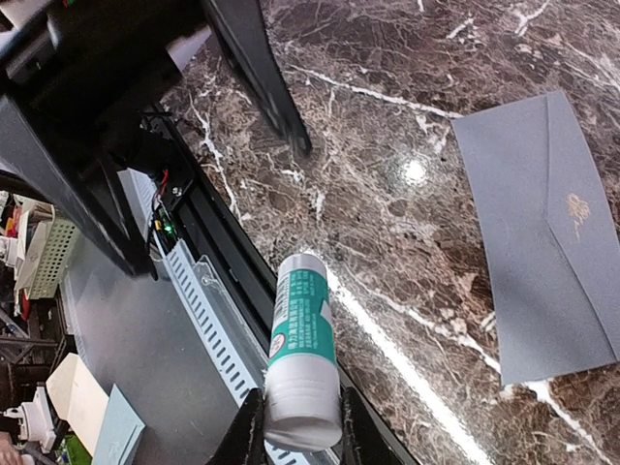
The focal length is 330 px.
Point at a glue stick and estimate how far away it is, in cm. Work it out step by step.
Pixel: (302, 330)
Edges: (269, 352), (334, 352)
Apparent span = 334 - 269 = 65 px
Real span ≈ 2.1 cm
Depth = focal length × real span / apparent span = 330 × 2.1 / 65 = 10.7 cm
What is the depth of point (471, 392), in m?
0.207
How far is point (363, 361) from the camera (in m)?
0.261
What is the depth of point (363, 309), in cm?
27.1
